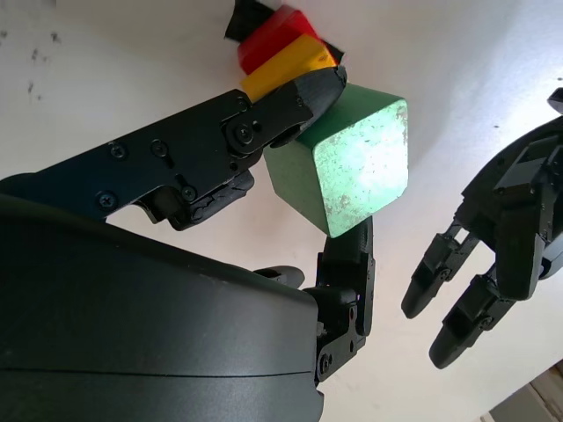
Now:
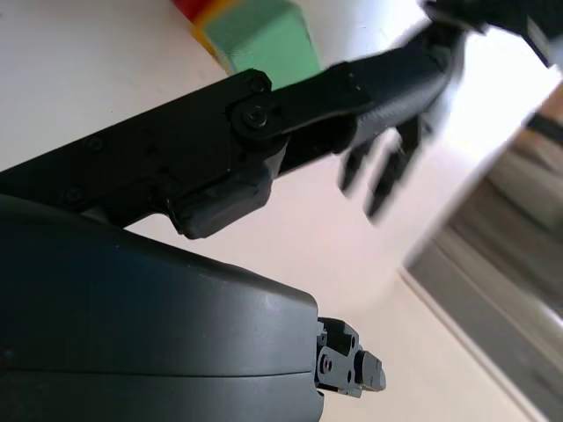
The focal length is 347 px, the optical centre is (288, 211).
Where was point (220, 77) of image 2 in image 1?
hidden
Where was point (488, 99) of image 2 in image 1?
out of view
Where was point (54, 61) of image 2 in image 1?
[88, 79]
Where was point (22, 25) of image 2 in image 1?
[63, 39]
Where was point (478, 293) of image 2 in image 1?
out of view
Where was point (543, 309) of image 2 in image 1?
out of view
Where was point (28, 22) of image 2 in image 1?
[69, 37]
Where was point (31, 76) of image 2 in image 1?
[63, 91]
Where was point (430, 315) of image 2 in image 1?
out of view
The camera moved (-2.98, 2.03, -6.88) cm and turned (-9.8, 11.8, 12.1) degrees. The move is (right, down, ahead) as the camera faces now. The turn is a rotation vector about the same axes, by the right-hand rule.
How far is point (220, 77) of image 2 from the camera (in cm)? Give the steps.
Same point in image 1: hidden, so can't triangulate
Depth ≈ 32.3 cm
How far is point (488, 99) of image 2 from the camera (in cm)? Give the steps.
Same point in image 1: out of view, so can't triangulate
Depth ≈ 53.4 cm
